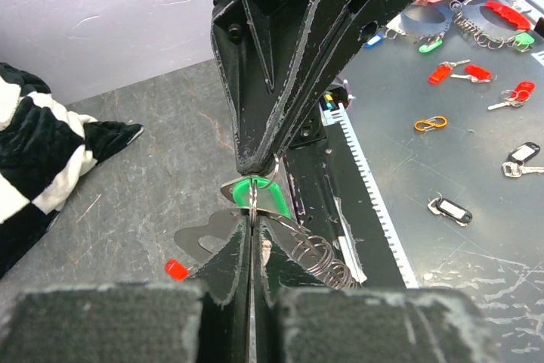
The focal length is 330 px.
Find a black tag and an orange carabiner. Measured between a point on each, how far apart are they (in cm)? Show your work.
Black tag: pixel (526, 151), depth ≈ 47.0 cm
Orange carabiner: pixel (432, 125), depth ≈ 54.0 cm
Gap in the image plane ≈ 11.1 cm
Depth gap = 54.0 − 47.0 = 7.0 cm
Distance = √(gap in the image plane² + depth gap²) = √(11.1² + 7.0²) = 13.1 cm
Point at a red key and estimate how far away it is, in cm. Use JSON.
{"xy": [439, 75], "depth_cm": 59.7}
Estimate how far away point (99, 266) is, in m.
0.552
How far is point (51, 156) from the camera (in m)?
0.594
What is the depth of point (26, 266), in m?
0.592
